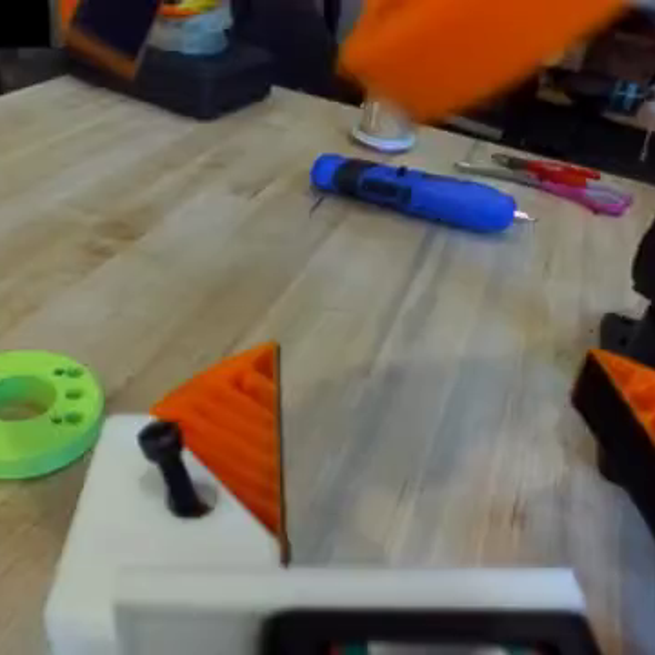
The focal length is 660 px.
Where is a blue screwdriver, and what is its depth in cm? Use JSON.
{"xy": [415, 191], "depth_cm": 64.9}
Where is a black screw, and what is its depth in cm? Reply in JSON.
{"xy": [170, 468], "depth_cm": 15.4}
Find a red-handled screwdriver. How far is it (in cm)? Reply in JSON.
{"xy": [572, 173], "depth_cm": 80.4}
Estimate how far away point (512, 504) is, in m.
0.379
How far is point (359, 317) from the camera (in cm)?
51.4
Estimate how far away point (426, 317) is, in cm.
52.7
